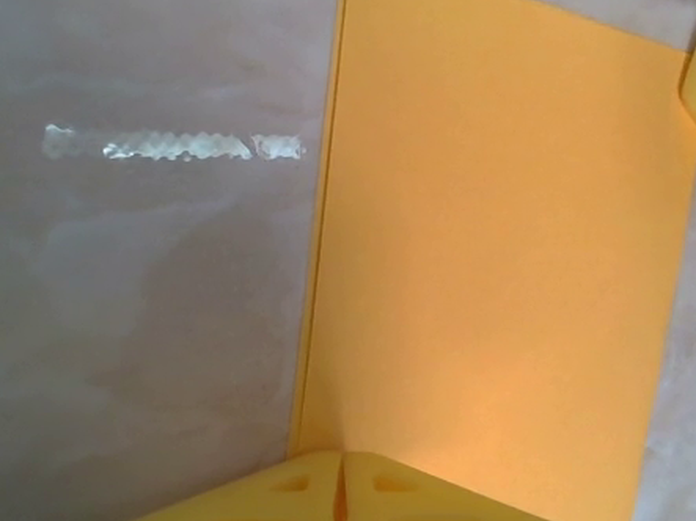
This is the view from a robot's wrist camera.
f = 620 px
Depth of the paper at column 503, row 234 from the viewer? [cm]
10.3cm.

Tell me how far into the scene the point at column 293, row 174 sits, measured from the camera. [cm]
7.7cm.

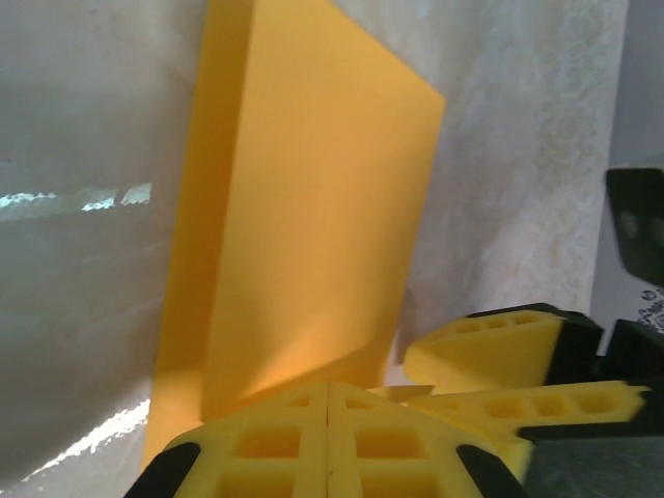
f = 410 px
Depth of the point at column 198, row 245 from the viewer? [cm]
9.2cm.

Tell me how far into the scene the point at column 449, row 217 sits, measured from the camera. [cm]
19.2cm.

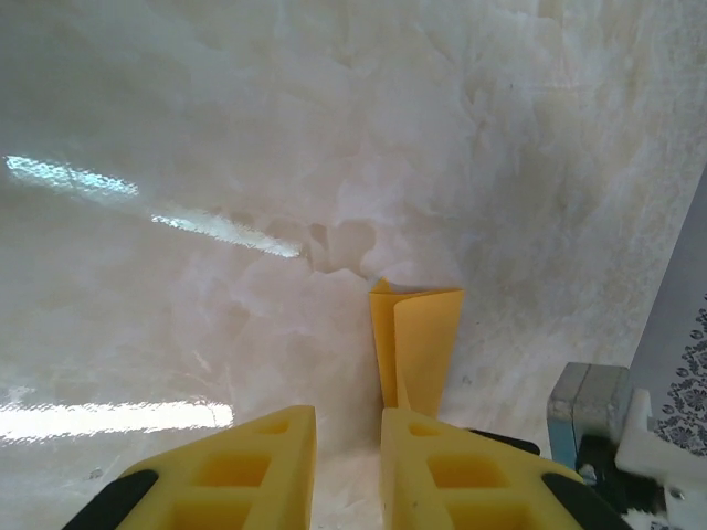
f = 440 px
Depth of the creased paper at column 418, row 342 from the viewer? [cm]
25.0cm.

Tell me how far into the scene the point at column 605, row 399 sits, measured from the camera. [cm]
13.8cm.

